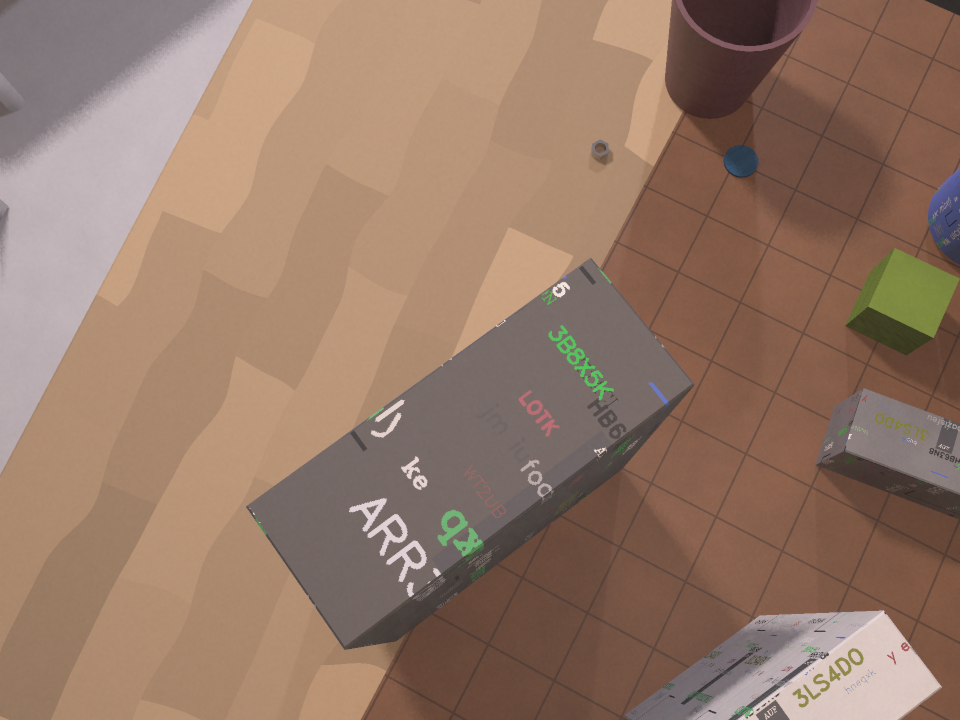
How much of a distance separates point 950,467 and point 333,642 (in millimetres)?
327

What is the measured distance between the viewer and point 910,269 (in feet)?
1.845

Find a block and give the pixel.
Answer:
(902, 302)

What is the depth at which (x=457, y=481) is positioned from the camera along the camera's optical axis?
36.4 centimetres

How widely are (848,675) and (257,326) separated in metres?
0.364

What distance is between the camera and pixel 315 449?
58.0 cm

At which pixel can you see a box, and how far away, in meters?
(472, 460), 0.366 meters

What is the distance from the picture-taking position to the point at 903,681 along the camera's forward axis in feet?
1.228

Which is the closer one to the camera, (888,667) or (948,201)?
(888,667)

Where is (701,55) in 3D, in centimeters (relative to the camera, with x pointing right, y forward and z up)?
(11.6, 55.1, 15.9)

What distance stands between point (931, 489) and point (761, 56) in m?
0.236

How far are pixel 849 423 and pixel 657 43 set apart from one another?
260mm

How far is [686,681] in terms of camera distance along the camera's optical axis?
20.24 inches

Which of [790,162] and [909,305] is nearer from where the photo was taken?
[909,305]

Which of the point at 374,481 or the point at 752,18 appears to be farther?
the point at 752,18

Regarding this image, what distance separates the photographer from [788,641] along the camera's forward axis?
442 millimetres

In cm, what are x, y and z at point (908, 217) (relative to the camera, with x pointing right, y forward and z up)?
(24.8, 60.9, 8.2)

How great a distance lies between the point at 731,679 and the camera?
17.58 inches

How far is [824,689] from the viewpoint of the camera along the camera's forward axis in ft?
1.226
